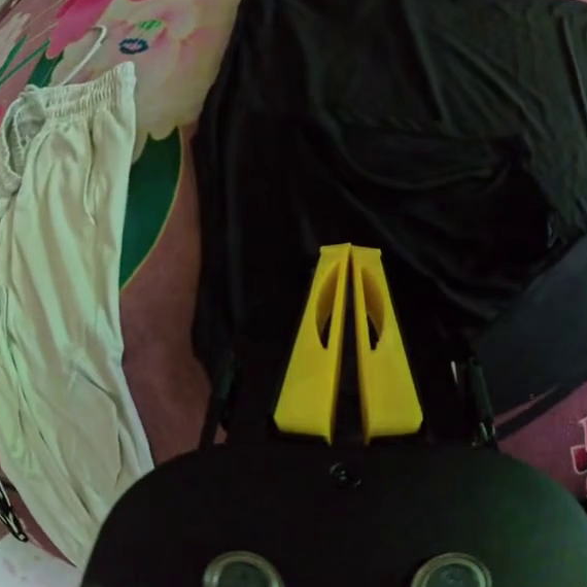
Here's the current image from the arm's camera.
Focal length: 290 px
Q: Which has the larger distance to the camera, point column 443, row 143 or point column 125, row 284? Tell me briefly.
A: Point column 125, row 284, by depth.
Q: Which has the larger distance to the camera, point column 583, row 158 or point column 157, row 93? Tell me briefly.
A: Point column 157, row 93, by depth.
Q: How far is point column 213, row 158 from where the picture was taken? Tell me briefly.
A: Roughly 21.0 cm from the viewpoint.
